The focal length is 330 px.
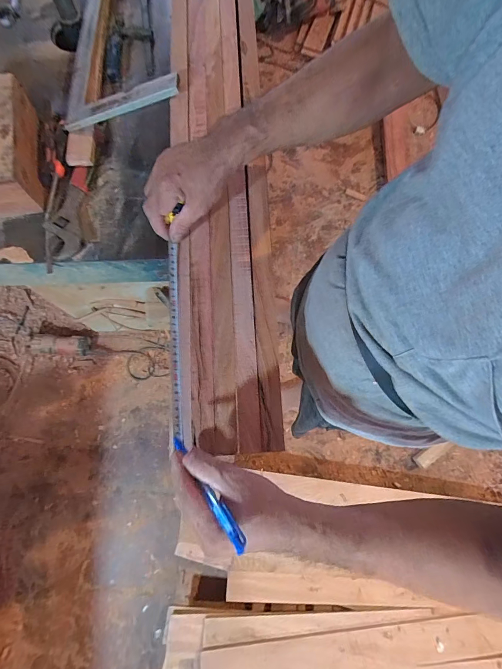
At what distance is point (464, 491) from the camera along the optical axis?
3.981 feet

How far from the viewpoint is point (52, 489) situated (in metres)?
1.160

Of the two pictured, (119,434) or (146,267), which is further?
(119,434)

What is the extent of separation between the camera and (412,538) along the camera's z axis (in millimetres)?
300

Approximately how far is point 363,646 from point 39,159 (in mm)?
1480

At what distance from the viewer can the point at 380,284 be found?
1.014 feet

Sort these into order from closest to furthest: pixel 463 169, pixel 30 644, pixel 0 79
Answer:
pixel 463 169
pixel 0 79
pixel 30 644

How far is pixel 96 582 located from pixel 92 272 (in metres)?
1.094

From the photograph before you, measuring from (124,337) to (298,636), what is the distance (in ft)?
3.759

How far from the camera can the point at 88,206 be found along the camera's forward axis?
0.586m

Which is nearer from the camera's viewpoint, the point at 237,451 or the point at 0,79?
the point at 237,451

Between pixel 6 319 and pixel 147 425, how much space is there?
677mm

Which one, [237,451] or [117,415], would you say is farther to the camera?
[117,415]

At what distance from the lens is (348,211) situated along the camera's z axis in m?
1.574

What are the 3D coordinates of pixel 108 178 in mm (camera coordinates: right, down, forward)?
(-259, -283, 602)

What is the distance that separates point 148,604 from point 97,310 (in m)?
0.989

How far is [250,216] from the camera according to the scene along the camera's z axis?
0.498 metres

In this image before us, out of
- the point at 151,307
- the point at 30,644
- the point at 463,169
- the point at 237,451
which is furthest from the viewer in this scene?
the point at 30,644

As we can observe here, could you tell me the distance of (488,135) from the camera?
0.209 m

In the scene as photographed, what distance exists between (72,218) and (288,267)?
3.347ft

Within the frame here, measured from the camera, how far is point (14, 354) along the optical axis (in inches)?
48.82

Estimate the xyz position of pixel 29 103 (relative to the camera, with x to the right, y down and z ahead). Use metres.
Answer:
(-0.376, -0.393, 0.564)

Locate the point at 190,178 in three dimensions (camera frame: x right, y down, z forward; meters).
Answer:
(-0.072, -0.185, 0.393)
